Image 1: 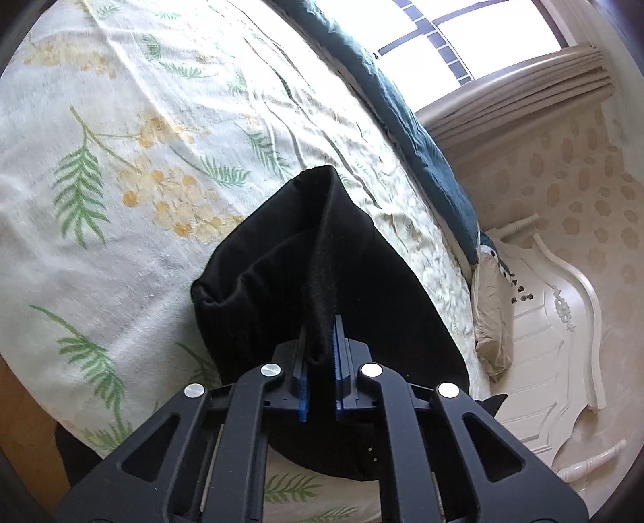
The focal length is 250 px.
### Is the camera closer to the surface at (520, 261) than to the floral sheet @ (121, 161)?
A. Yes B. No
B

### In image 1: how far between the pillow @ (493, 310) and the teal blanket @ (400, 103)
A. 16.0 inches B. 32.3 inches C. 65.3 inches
B

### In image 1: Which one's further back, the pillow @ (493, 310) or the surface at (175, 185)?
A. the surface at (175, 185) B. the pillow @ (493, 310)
B

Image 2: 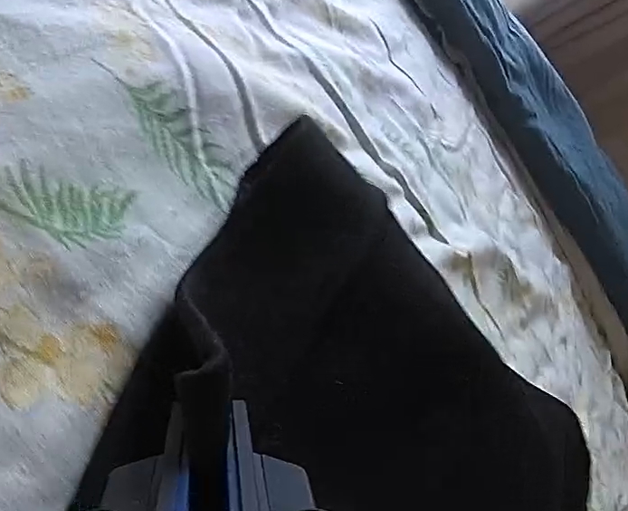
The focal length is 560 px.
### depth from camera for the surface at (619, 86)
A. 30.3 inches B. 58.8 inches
B

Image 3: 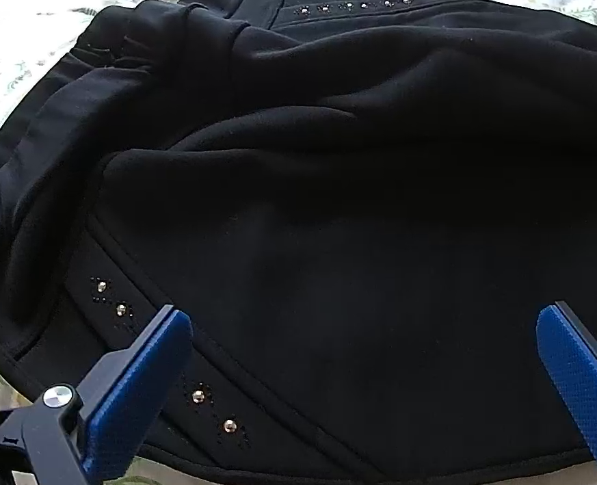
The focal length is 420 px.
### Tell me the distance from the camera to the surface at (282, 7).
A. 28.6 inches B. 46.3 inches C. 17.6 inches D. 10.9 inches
D

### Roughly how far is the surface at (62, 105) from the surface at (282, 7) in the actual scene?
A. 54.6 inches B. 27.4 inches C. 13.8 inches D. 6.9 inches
D

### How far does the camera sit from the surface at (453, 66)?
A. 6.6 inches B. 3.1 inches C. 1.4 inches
A

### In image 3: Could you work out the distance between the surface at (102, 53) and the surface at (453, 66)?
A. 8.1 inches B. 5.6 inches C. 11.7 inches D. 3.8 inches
A

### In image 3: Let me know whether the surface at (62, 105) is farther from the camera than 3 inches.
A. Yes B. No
A

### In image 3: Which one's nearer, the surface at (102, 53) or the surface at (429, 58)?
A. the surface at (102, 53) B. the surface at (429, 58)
B

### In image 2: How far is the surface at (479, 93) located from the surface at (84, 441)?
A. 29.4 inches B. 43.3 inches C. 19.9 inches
A

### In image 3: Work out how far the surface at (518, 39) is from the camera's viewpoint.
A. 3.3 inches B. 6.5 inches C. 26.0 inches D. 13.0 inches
B

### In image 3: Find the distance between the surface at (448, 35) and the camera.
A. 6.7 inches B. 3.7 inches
A

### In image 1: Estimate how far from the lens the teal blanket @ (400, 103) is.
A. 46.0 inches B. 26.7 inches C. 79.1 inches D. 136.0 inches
B

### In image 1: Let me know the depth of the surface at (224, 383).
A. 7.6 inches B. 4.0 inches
B

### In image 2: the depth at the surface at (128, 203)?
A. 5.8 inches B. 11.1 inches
A

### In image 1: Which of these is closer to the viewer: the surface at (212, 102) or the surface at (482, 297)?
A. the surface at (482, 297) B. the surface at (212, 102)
B

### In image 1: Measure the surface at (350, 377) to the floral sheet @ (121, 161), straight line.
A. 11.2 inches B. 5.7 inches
B

